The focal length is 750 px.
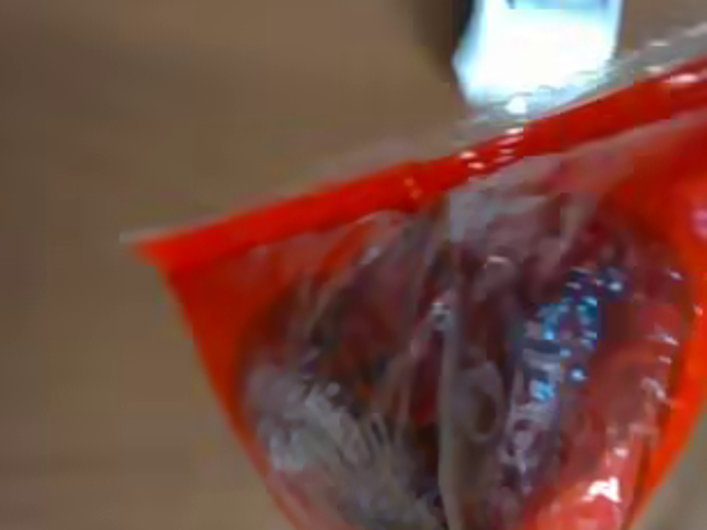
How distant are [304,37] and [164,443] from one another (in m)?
0.261

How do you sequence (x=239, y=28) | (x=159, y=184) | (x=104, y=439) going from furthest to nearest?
(x=239, y=28) > (x=159, y=184) > (x=104, y=439)

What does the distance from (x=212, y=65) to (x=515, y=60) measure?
183 mm

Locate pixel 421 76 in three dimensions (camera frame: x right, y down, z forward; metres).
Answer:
(0.047, -0.126, 0.508)

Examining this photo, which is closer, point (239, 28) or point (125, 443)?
point (125, 443)

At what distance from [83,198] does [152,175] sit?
0.038 meters

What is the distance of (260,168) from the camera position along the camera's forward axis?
0.470 metres

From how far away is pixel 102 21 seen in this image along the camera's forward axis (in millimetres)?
468

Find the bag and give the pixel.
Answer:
(513, 359)

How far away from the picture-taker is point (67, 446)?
0.416 meters

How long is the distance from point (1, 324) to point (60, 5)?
0.183 meters

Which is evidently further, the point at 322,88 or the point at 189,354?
the point at 322,88

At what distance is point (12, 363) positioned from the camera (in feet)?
1.375

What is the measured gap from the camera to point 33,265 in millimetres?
432

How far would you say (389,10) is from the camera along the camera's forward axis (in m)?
0.512

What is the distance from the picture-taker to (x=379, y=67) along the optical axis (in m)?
0.502

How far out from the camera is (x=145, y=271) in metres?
0.443

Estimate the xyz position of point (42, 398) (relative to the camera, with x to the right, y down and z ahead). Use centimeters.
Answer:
(-15.9, 7.0, 41.8)
